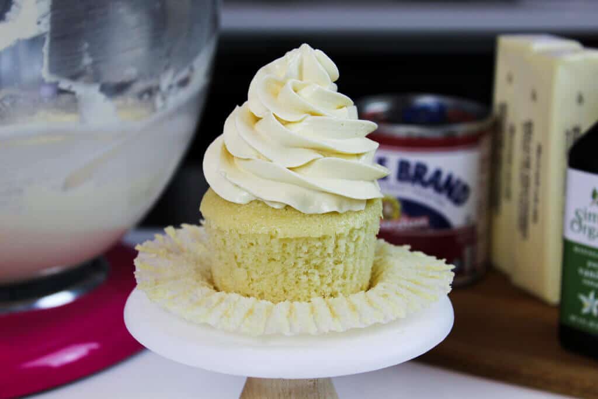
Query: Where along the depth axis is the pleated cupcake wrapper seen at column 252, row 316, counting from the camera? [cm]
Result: 39.6cm
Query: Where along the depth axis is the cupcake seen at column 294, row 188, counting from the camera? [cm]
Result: 40.6cm
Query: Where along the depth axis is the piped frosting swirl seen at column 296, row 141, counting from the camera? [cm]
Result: 41.0cm
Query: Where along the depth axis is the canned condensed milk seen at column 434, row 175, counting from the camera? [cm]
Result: 57.4cm
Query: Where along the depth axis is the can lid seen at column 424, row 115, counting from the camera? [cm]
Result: 60.1cm
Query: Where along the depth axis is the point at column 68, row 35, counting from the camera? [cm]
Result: 46.4cm
